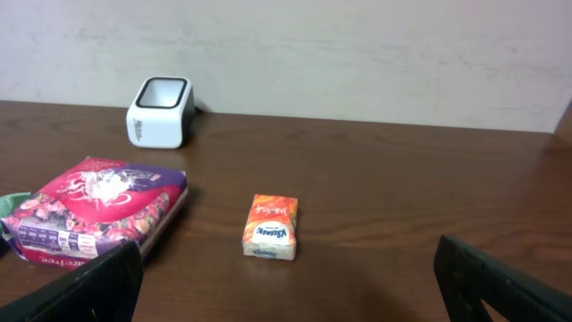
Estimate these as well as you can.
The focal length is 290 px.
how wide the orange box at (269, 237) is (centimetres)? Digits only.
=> 5
